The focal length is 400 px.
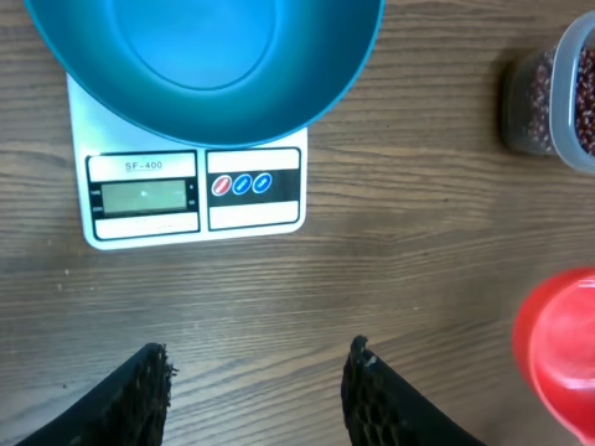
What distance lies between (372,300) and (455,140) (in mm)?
157

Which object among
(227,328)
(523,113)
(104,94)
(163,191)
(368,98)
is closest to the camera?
(104,94)

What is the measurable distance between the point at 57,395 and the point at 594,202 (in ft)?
1.72

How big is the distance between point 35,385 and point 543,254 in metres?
0.46

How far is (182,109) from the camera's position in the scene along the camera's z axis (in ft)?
0.75

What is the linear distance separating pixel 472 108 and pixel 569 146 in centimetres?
8.4

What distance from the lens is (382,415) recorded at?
0.07 m

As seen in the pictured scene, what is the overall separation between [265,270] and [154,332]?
0.09 meters

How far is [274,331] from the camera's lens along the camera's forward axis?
1.043ft

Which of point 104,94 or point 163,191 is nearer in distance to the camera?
point 104,94

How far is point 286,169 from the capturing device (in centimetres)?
28.4

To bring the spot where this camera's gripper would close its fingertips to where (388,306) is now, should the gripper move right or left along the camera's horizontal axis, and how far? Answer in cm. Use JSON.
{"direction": "right", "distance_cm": 8.7}

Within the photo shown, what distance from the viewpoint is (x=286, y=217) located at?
29.3cm

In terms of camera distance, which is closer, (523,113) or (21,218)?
(21,218)

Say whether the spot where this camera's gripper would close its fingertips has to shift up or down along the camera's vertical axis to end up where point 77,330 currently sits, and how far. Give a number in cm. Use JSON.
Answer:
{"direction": "down", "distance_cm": 3.9}

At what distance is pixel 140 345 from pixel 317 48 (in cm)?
23.0

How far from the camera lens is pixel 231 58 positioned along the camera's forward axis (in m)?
0.24

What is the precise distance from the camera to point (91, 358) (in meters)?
0.27

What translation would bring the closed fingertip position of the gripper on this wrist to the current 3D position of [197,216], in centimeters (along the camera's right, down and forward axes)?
(-5.8, -3.9, 17.2)

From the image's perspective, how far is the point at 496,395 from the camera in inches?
16.62

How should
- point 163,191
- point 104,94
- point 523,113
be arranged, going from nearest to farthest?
point 104,94 < point 163,191 < point 523,113

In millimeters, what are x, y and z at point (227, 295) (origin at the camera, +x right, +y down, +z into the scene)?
(-53, 54, 299)

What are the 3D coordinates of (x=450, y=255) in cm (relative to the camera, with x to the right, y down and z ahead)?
(13.7, 3.0, 37.7)

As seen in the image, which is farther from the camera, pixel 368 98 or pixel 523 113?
pixel 523 113

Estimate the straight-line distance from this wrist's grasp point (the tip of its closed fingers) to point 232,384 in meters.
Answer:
0.24

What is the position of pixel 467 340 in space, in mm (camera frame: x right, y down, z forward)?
(161, 112, 398)

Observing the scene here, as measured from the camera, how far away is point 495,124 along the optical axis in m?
0.38
